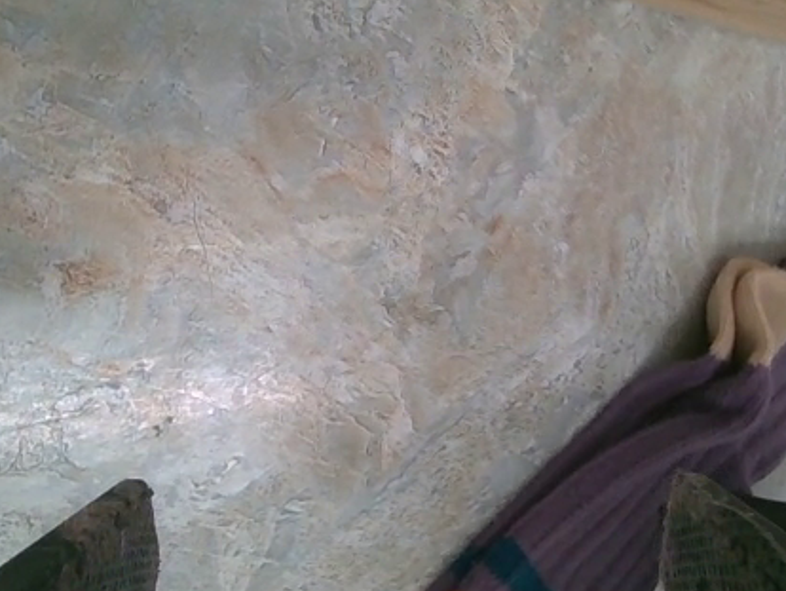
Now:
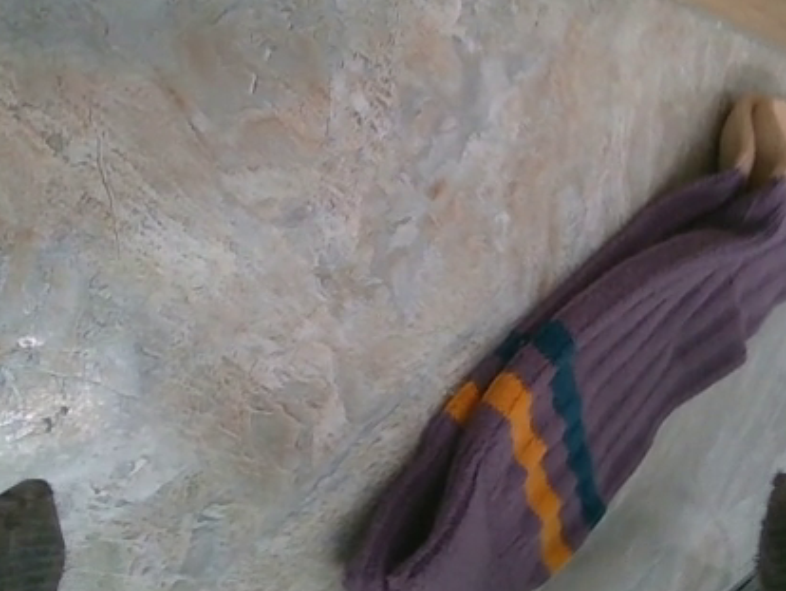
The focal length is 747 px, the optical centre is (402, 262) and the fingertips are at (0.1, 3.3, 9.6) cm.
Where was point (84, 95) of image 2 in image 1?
[182, 168]
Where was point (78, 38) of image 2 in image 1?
[178, 124]
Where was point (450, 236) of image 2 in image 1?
[509, 266]
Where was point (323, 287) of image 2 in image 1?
[389, 315]
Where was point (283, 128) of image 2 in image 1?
[350, 181]
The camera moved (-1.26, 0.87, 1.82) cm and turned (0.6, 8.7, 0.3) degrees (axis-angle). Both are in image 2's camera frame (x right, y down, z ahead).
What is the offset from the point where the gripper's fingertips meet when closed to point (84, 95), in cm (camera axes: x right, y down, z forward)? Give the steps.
Match in image 1: (182, 168)
Lens distortion: small
Corrected for the turn = (182, 168) rotated by (-0.6, -8.7, -0.3) degrees = (52, 172)
Parallax in y = 172 − 95 = 77 px
Pixels from centre = 172 − 262 = -90 px
Depth = (focal length × move down − pixels from centre × move ahead) / parallax = (747 × 0.87 − (-90) × 1.82) / 77 = (649.89 − (-163.8)) / 77 = 813.69 / 77 = 10.6 cm
Right of the camera = (x − centre x) × depth / focal length = (84 − 402) × 10.6 / 747 = -4.5 cm
Down from the camera = (y − centre y) × depth / focal length = (95 − 262) × 10.6 / 747 = -2.4 cm
From the fingertips = (right, down, depth) − fingertips = (-4.5, -2.4, 10.6) − (0.1, 3.3, 9.6) = (-4.6, -5.7, 1.0) cm
Between the fingers? no
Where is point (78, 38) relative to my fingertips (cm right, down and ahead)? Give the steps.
Match in image 1: (178, 124)
Lens distortion: small
Corrected for the turn = (178, 124) rotated by (-0.6, -8.7, -0.3) degrees = (47, 126)
Parallax in y = 126 − 38 = 88 px
Pixels from centre = 126 − 262 = -136 px
Depth = (focal length × move down − pixels from centre × move ahead) / parallax = (747 × 0.87 − (-136) × 1.82) / 88 = (649.89 − (-247.52)) / 88 = 897.41 / 88 = 10.2 cm
Right of the camera = (x − centre x) × depth / focal length = (78 − 402) × 10.2 / 747 = -4.4 cm
Down from the camera = (y − centre y) × depth / focal length = (38 − 262) × 10.2 / 747 = -3.1 cm
From the fingertips = (right, down, depth) − fingertips = (-4.4, -3.1, 10.2) − (0.1, 3.3, 9.6) = (-4.5, -6.4, 0.6) cm
Between the fingers? no
